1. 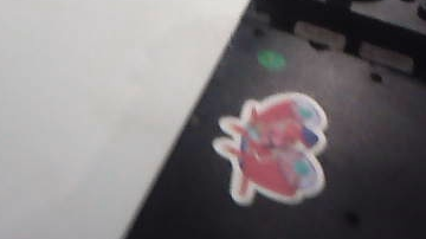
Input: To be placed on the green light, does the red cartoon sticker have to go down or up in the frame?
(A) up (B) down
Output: A
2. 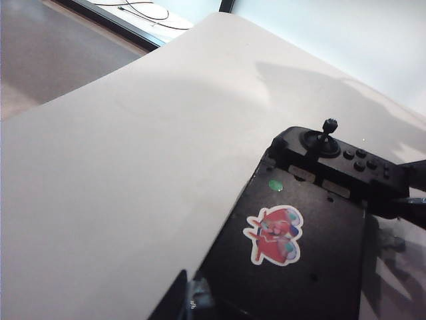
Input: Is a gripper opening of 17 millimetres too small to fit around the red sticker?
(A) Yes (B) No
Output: A
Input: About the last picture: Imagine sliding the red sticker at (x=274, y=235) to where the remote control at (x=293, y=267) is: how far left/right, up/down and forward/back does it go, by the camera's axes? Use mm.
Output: Right 8 millimetres; down 14 millimetres; back 13 millimetres
